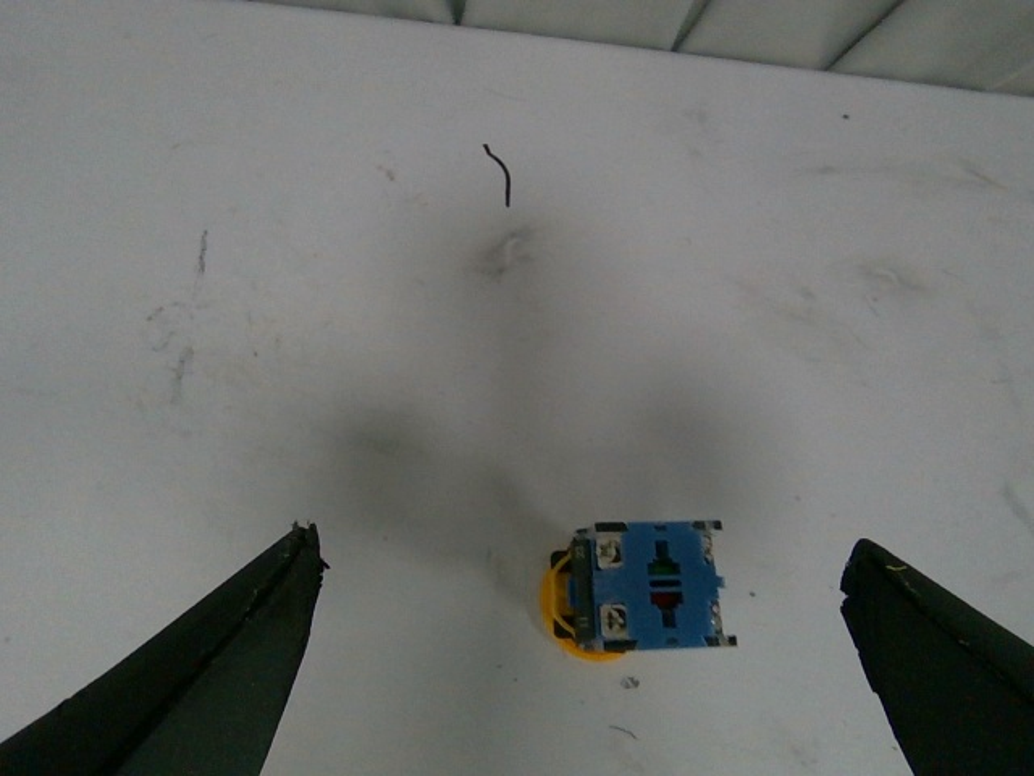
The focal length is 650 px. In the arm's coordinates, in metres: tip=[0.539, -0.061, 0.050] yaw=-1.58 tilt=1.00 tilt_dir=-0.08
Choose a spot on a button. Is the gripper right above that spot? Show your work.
Button: at (647, 586)
Where the gripper would land: (491, 630)
Error right in the picture ≈ 0.028 m
Error up in the picture ≈ 0.002 m
Picture right, in the arm's axes = (cos(yaw), sin(yaw)) = (cos(-1.58), sin(-1.58)) = (-0.009, -1.000)
Picture up, in the arm's axes = (-sin(yaw), cos(yaw)) = (1.000, -0.009)
Move = error right * picture right + error up * picture up = 0.028 * (-0.009, -1.000) + 0.002 * (1.000, -0.009) = (0.002, -0.028) m
Goal = tip + move = (0.539, -0.061) + (0.002, -0.028) = (0.541, -0.089) m
Distance to move = sqrt(0.002^2 + (-0.028)^2) = 0.028 m
Lined up (within 0.02 m)? 0.028 >= 0.02, so no
